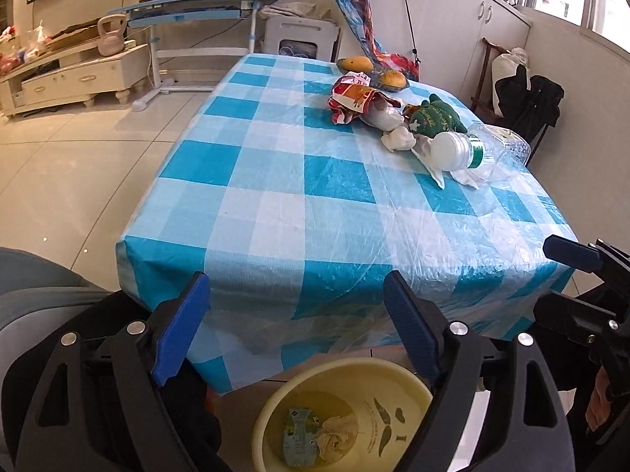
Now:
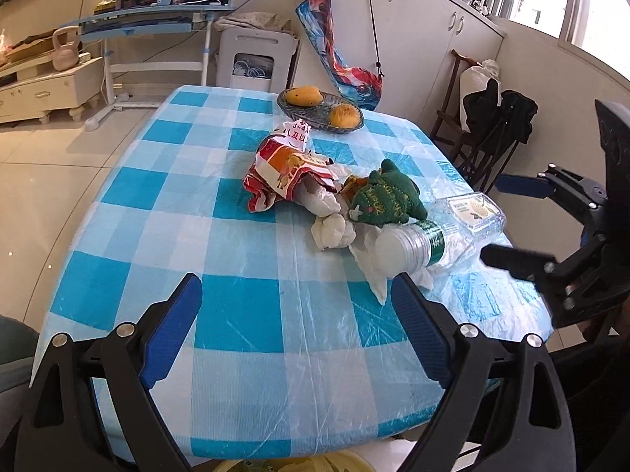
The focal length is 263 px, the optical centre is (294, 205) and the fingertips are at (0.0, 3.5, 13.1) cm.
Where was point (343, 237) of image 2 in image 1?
[407, 141]
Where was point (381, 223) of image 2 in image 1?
[433, 134]
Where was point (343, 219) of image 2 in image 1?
[406, 129]
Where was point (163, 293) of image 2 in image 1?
[273, 163]
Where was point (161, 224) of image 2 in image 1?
[262, 128]
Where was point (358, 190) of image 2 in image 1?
[414, 112]
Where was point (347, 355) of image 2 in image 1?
[423, 214]
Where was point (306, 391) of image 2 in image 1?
[398, 230]
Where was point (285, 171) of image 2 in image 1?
[359, 96]
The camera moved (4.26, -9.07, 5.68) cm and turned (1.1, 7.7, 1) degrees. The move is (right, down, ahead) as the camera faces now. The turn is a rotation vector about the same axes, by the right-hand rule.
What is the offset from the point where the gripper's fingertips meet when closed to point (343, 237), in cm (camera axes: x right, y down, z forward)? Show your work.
Same point in image 1: (407, 141)
Lens distortion: too large to triangulate
Estimated depth ≈ 21.1 cm
Right of the camera = (x − centre x) × depth ÷ focal length = (343 − 294) × 21.1 ÷ 263 = 3.9 cm
Down from the camera = (y − centre y) × depth ÷ focal length = (237 − 205) × 21.1 ÷ 263 = 2.6 cm
Offset = (right, down, depth) − fingertips = (3.9, 2.6, 21.1) − (0.0, 3.5, 13.1) = (3.9, -0.9, 8.0) cm
Would closing now pinch that exact spot? no
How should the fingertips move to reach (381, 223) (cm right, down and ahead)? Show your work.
Same point in image 1: (433, 134)
Lens distortion: too large to triangulate
Estimated depth ≈ 20.7 cm
Right of the camera ≈ 7.1 cm
Down from the camera ≈ 1.4 cm
Offset = (right, down, depth) − fingertips = (7.1, 1.4, 20.7) − (0.0, 3.5, 13.1) = (7.1, -2.1, 7.6) cm
Would closing now pinch that exact spot? no
